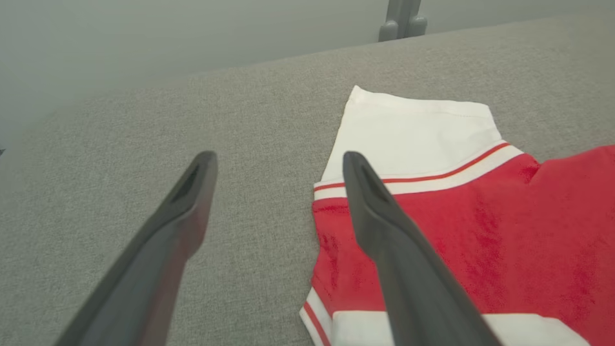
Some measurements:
Point to the garment, then give the depth in millimetres. <566, 233>, 217mm
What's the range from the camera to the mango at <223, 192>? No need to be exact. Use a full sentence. I'd need a view that shows the mango, and this one doesn't.
